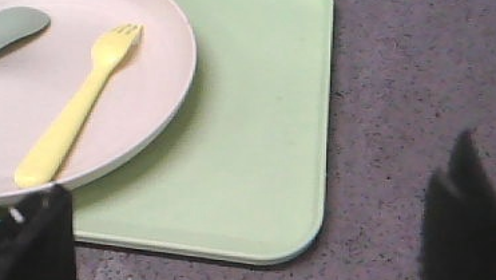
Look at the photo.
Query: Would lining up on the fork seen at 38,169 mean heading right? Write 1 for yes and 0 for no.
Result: 0
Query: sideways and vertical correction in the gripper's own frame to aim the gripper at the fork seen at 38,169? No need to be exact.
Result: 12 cm to the left / 13 cm down
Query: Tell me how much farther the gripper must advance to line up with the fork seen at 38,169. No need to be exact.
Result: 24 cm
